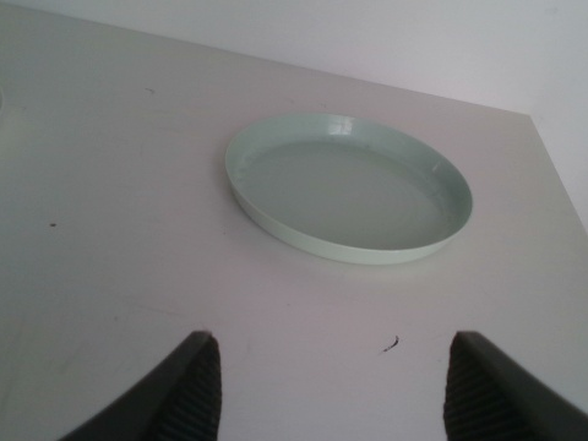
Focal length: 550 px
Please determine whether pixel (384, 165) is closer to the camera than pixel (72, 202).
no
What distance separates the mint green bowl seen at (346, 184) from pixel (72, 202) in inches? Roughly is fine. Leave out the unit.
8
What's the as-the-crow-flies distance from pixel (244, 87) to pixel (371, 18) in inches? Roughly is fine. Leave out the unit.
6
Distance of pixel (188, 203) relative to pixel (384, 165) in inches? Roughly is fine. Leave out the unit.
7
